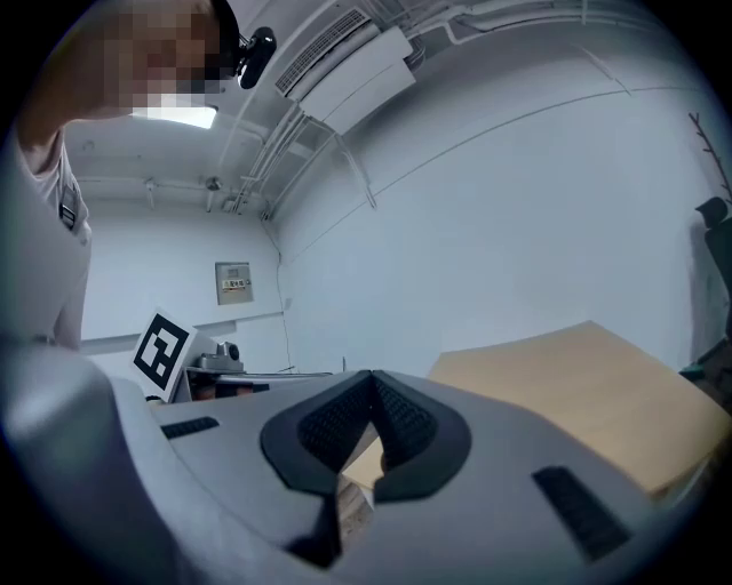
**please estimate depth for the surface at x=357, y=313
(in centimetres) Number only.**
155.6

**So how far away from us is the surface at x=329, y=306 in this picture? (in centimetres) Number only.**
178.2

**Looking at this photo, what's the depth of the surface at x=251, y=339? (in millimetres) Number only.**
1891

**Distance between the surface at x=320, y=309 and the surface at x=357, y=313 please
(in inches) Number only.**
21.2

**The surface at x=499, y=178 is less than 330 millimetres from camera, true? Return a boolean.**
False

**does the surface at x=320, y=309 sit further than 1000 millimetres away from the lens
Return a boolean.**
True

